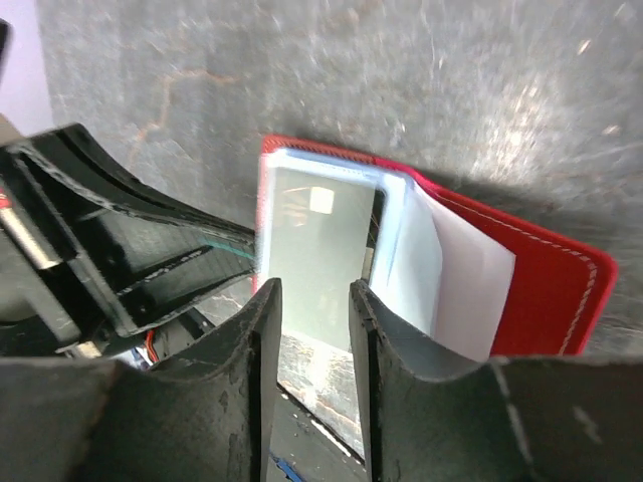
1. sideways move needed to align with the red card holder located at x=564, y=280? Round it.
8 centimetres right
